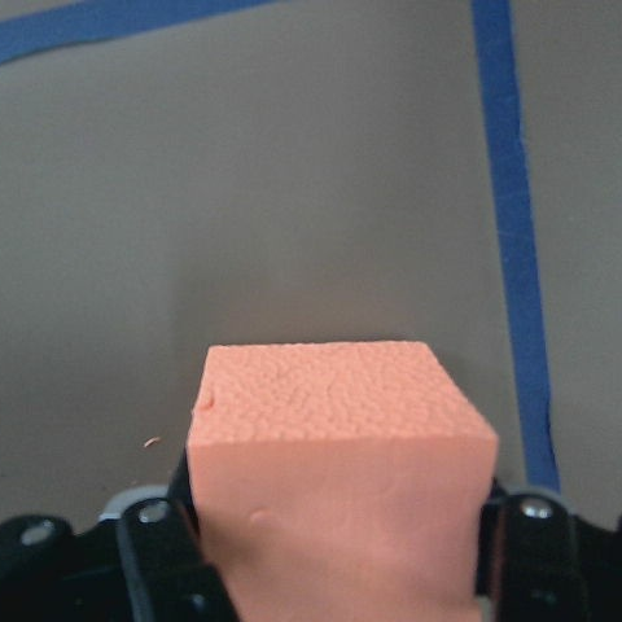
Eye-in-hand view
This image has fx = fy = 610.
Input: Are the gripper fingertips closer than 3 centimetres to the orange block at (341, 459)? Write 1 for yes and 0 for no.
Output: 0
